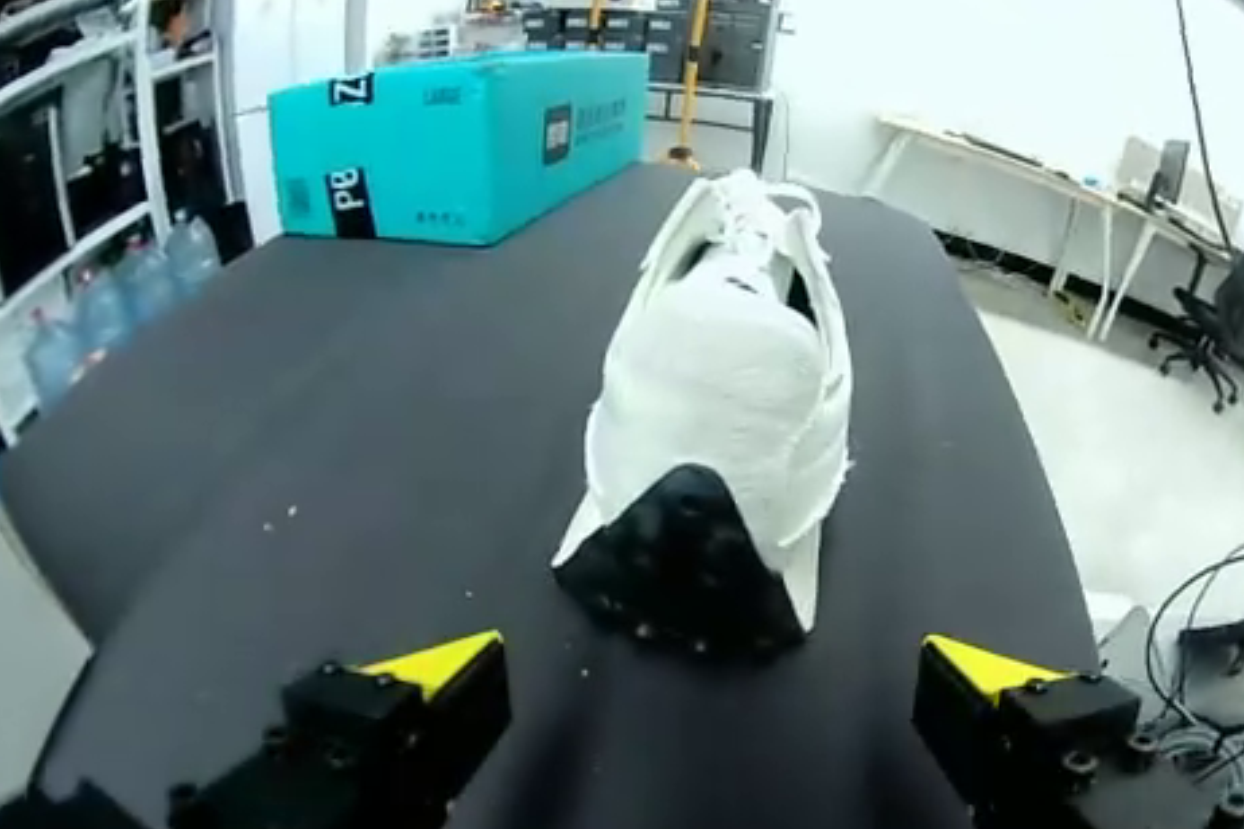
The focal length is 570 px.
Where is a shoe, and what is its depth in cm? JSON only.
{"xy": [720, 418], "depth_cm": 13.1}
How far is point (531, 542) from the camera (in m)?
0.206
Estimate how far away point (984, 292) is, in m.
2.647
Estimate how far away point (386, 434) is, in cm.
24.2
